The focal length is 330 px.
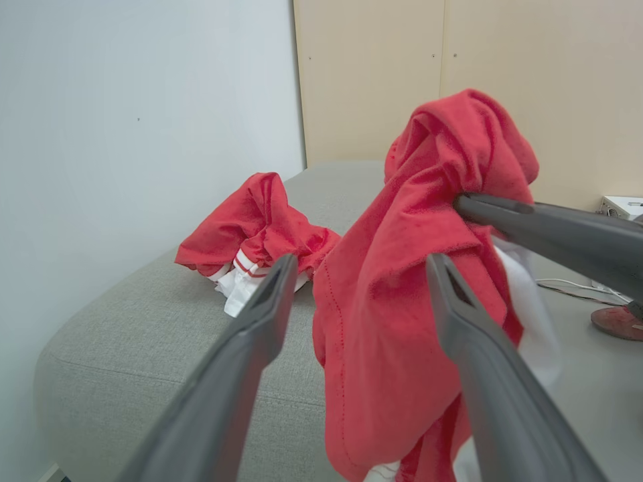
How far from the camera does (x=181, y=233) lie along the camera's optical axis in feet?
2.507

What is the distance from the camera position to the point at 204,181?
826mm

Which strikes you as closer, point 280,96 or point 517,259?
point 517,259

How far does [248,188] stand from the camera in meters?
0.411

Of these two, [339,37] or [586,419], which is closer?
[586,419]

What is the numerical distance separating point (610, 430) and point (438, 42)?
4.019 feet

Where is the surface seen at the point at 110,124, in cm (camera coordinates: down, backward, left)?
(-19.8, -59.6, 35.8)

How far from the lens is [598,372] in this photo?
24.30 inches

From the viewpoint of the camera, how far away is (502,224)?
138mm

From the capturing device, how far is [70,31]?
20.42 inches

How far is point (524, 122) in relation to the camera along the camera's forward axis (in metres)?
1.145

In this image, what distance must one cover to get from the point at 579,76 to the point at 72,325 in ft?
5.021

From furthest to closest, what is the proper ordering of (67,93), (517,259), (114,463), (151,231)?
(151,231) > (67,93) > (114,463) > (517,259)

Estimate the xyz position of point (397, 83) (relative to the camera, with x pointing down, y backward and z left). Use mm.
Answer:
(-585, -1208, -283)

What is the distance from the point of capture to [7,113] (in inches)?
17.63

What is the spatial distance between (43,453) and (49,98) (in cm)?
52.1

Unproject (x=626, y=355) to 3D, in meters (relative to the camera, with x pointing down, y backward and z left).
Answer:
(0.262, -0.642, -0.695)

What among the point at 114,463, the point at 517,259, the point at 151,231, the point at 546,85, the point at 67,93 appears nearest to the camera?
the point at 517,259

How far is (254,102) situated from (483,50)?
81.5cm

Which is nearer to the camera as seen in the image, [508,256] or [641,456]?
[508,256]

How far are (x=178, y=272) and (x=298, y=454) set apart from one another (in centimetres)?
30.1

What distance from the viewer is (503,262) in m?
0.133

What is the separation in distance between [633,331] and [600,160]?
75.9 centimetres
